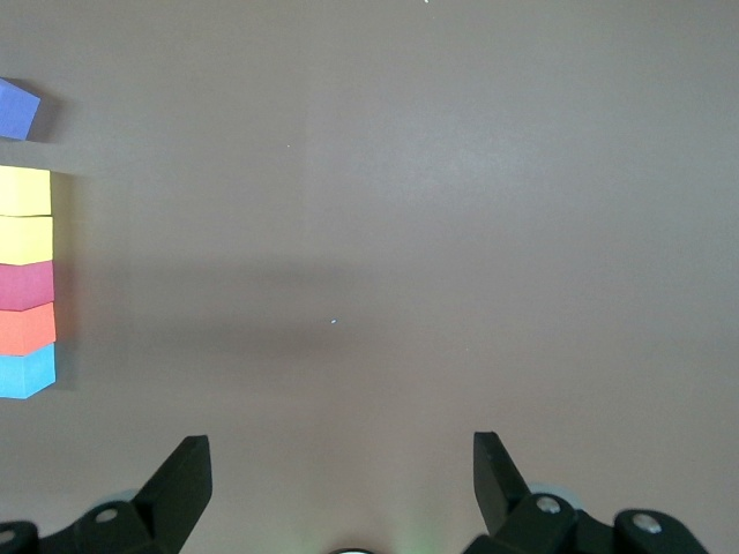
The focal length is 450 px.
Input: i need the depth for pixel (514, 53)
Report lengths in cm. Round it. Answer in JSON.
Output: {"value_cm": 57}
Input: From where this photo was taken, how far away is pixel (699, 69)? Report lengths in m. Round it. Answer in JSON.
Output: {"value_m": 0.58}
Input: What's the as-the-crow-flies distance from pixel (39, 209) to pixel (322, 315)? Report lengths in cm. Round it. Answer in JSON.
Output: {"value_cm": 40}
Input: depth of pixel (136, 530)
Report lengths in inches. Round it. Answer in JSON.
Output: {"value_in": 4}
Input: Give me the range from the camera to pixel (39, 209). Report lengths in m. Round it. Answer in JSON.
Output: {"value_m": 0.59}
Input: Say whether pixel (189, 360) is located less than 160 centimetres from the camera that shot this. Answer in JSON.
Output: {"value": true}
